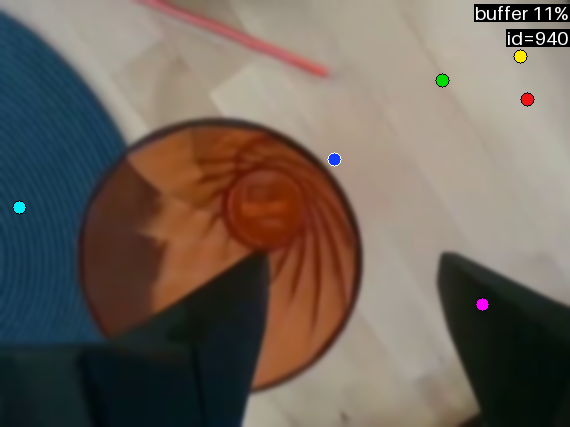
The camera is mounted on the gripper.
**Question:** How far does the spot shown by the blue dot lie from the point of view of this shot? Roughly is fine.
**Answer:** It's roughly 0.29 meters from the lens.

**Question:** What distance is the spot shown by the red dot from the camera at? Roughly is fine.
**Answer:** Roughly 0.28 meters.

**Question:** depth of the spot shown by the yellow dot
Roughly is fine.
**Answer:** Depth: 0.28 meters.

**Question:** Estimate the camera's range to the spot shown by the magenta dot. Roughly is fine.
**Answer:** That's 0.08 meters.

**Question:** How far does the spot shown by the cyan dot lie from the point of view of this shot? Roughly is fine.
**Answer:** The spot shown by the cyan dot sits about 0.29 meters away.

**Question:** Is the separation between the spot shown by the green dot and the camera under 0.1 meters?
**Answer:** no

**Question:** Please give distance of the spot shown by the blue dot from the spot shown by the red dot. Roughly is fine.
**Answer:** The distance is about 0.16 meters.

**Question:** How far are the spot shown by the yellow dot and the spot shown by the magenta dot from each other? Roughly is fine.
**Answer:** It's about 0.28 meters.

